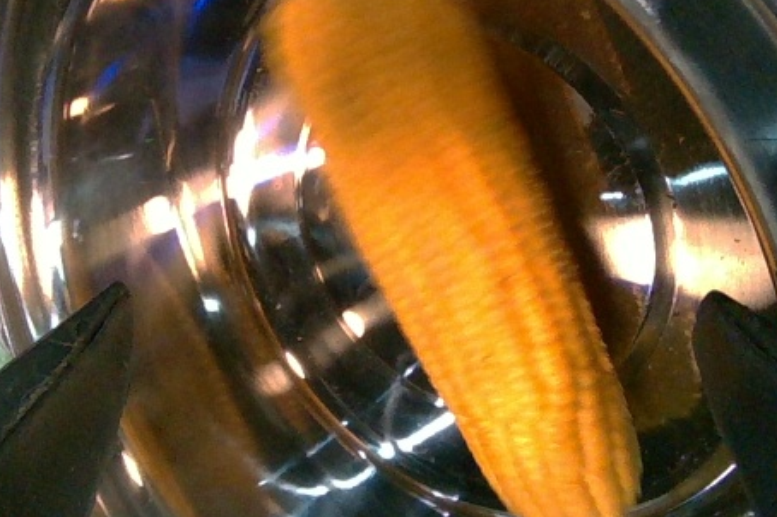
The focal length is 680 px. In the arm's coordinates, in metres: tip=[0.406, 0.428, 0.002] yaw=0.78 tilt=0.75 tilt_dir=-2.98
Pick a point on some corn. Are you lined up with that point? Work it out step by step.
Corn: at (461, 255)
Spot straight below the gripper: (612, 215)
Gap right in the image ≈ -0.020 m
Gap up in the image ≈ -0.005 m
Image right, in the arm's axes = (cos(yaw), sin(yaw)) = (cos(0.78), sin(0.78)) = (0.711, 0.703)
Image up, in the arm's axes = (-sin(yaw), cos(yaw)) = (-0.703, 0.711)
Move = gap right × image right + gap up × image up = -0.020 × (0.711, 0.703) + (-0.005) × (-0.703, 0.711) = (-0.011, -0.018) m
New position = tip + move = (0.406, 0.428) + (-0.011, -0.018) = (0.395, 0.410) m
Length of the move = √((-0.011)² + (-0.018)²) = 0.021 m
Lined up (within 0.02 m)? 0.021 ≥ 0.02, so no
